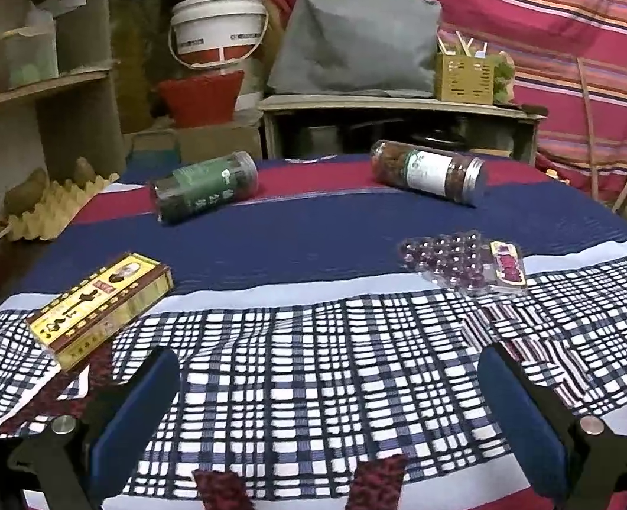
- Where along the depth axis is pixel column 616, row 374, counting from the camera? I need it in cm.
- 16.9 centimeters
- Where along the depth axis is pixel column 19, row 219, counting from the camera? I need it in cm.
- 59.9 centimeters
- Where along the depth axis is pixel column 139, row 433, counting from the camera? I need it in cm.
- 8.0 centimeters
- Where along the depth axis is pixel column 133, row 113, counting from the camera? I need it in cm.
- 86.3 centimeters
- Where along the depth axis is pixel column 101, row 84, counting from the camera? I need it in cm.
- 69.1 centimeters
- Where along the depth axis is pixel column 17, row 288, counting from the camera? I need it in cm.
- 28.6 centimeters
